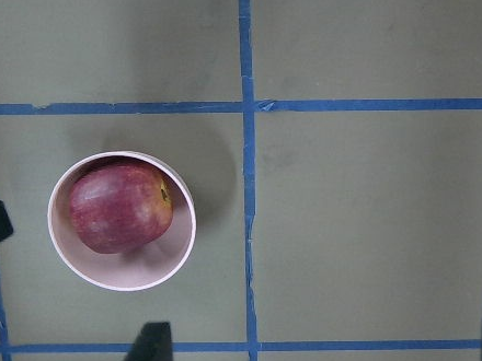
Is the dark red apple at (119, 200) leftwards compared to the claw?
yes
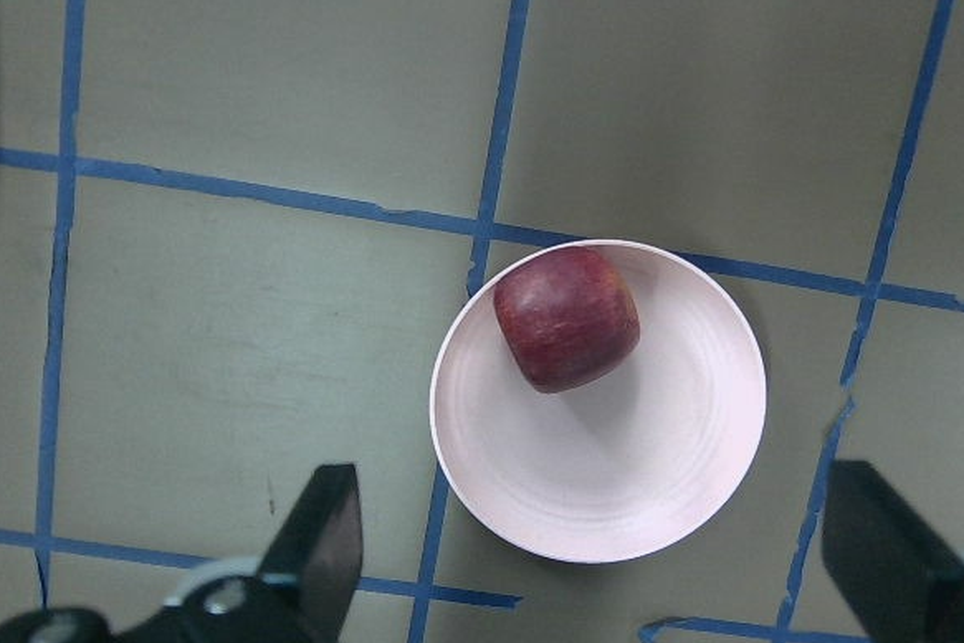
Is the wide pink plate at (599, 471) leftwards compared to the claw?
no
